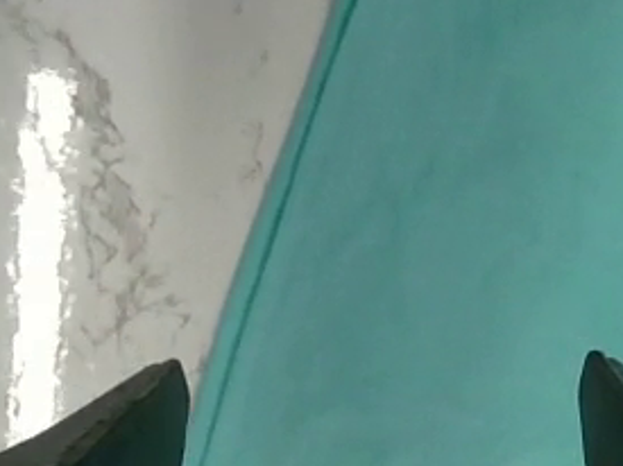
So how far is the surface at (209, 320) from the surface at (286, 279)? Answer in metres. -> approx 0.027 m
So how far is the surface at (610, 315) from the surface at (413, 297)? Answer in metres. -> approx 0.071 m
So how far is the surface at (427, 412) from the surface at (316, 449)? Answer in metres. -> approx 0.040 m
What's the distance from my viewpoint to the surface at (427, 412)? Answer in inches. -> Its depth is about 11.8 in.
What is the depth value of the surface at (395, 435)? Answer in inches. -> Approximately 11.8 in.
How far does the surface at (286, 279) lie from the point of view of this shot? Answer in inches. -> About 11.0 in from the camera.
